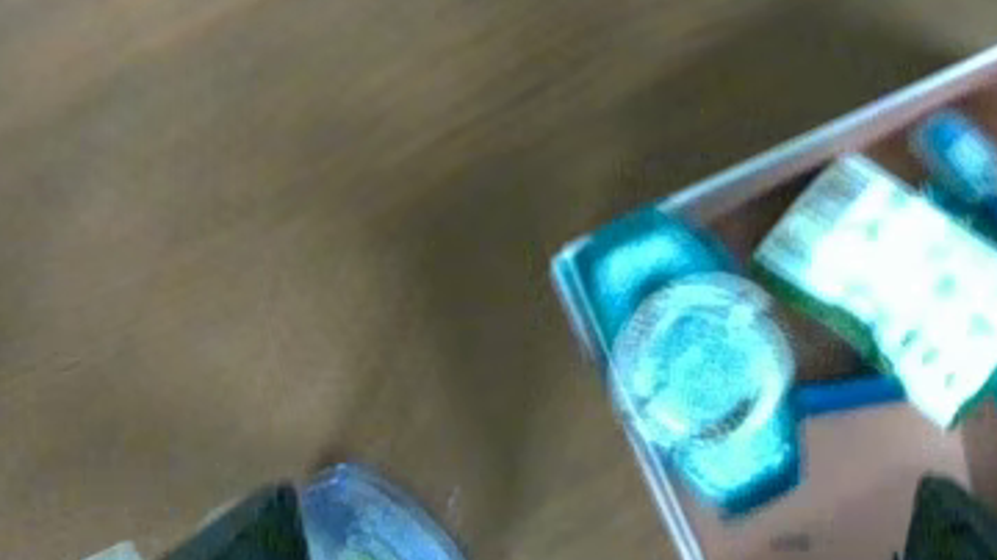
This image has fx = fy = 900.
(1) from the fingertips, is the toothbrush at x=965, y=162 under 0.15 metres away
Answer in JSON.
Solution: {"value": false}
